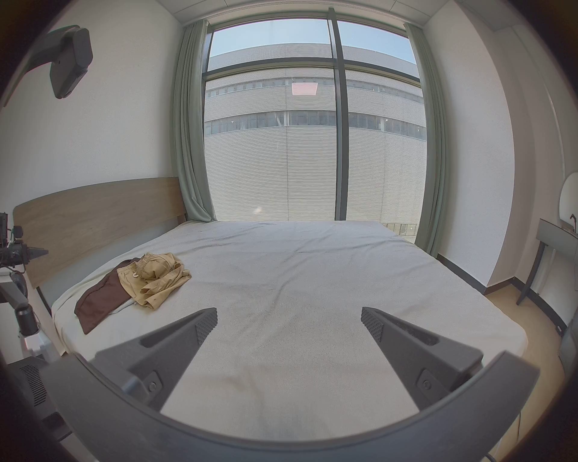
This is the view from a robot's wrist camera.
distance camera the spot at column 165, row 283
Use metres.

around 0.465 metres

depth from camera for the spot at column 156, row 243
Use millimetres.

around 909 millimetres

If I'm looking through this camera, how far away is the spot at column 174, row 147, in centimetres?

around 122.1 centimetres

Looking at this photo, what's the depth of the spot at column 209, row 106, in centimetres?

around 125.5 centimetres

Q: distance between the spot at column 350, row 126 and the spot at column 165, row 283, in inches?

around 68.9 inches

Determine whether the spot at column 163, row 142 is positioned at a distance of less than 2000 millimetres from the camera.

yes

